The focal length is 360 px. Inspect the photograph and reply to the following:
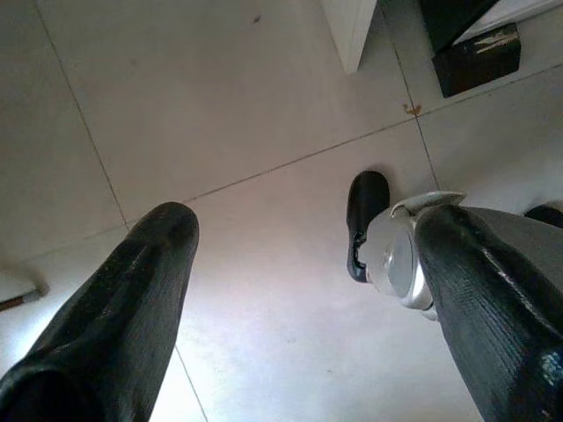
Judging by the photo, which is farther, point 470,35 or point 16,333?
point 16,333

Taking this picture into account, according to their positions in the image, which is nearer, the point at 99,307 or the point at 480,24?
the point at 99,307

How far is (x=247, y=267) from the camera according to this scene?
0.669 metres

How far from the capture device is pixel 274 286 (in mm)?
668

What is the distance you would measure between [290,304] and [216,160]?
29.8 cm

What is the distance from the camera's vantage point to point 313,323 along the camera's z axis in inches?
26.39

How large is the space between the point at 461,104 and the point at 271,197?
354 millimetres

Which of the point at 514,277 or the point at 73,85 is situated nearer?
the point at 514,277

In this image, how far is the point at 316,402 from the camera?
69.6 centimetres

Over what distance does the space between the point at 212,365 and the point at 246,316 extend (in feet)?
0.422

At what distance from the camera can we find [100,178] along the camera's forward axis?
2.223 feet

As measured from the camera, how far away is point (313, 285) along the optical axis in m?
0.659

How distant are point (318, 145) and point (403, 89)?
16.7 cm

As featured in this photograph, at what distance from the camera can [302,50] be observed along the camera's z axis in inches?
23.80

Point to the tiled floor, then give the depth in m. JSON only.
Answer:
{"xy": [221, 132], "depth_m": 0.638}

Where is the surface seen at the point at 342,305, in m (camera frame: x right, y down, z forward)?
(0.107, 0.177, 0.658)

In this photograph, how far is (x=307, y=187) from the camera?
636 millimetres

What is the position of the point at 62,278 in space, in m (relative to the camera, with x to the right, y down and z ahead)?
(-0.445, 0.139, 0.719)
